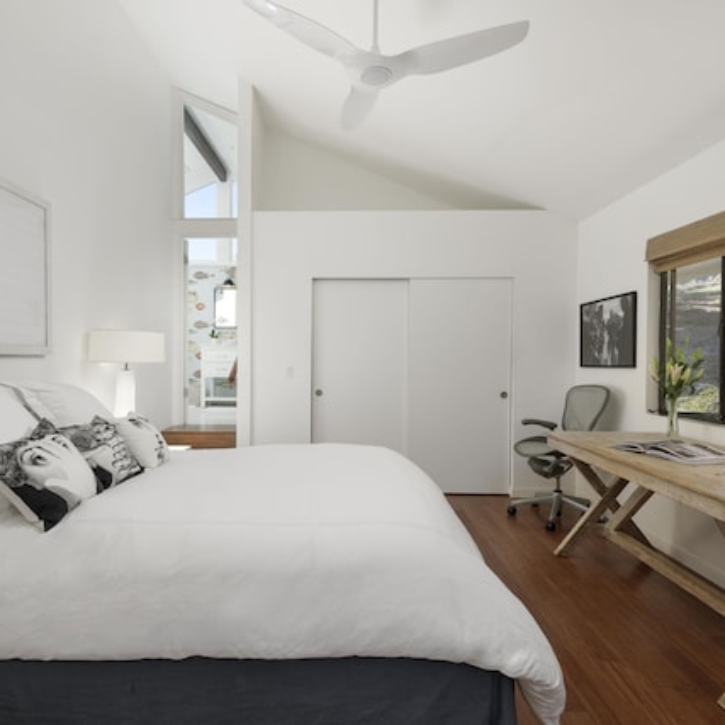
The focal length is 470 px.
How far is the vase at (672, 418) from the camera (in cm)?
245.5
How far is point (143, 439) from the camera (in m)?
2.092
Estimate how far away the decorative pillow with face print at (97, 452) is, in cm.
176.1
